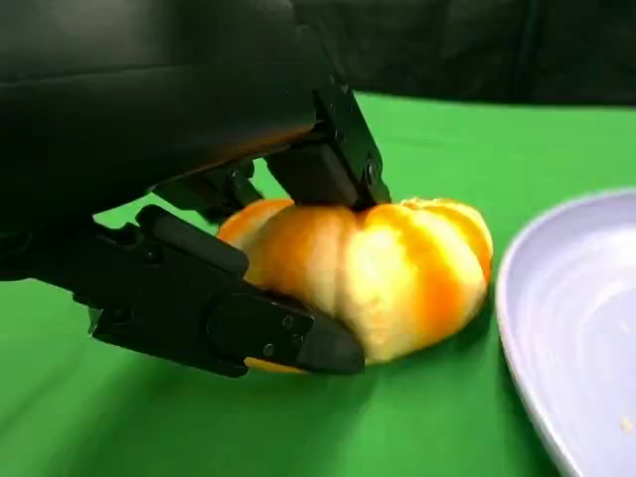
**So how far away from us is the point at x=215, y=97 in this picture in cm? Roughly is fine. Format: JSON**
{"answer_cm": 7}

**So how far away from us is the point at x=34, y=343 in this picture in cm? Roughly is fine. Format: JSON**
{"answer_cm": 15}

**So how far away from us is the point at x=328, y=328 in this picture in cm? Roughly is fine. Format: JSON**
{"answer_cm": 11}

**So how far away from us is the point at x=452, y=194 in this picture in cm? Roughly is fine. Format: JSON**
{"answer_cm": 23}

